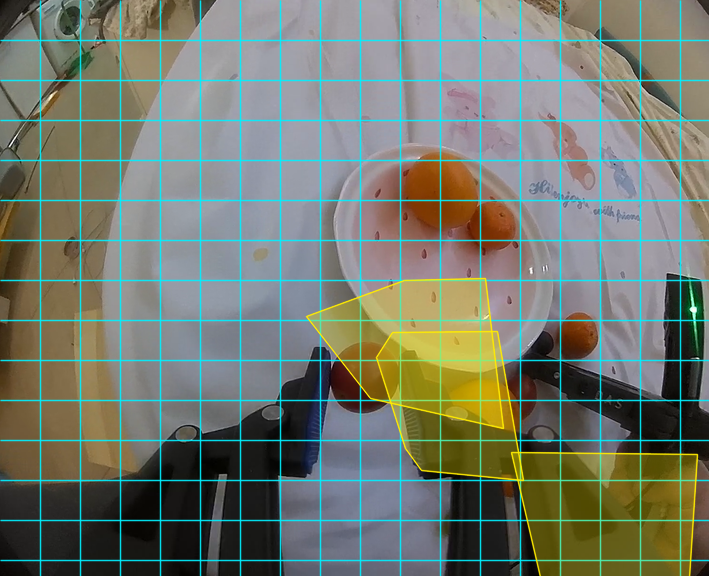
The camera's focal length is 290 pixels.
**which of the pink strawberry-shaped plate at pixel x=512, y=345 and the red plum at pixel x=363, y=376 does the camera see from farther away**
pink strawberry-shaped plate

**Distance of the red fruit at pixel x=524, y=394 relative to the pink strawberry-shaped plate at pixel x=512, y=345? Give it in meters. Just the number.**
0.041

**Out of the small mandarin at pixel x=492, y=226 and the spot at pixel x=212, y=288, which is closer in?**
spot at pixel x=212, y=288

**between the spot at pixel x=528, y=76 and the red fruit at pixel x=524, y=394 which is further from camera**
spot at pixel x=528, y=76

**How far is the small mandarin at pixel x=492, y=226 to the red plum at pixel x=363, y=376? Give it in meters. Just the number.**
0.178

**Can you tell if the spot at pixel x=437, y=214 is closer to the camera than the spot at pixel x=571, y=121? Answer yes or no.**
Yes

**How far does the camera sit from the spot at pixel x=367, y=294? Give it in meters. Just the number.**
0.186

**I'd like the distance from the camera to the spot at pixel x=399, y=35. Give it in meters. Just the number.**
0.309

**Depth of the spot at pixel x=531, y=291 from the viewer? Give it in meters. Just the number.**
0.226

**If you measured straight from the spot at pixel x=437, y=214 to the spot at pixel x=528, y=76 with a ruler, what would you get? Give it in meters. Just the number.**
0.447

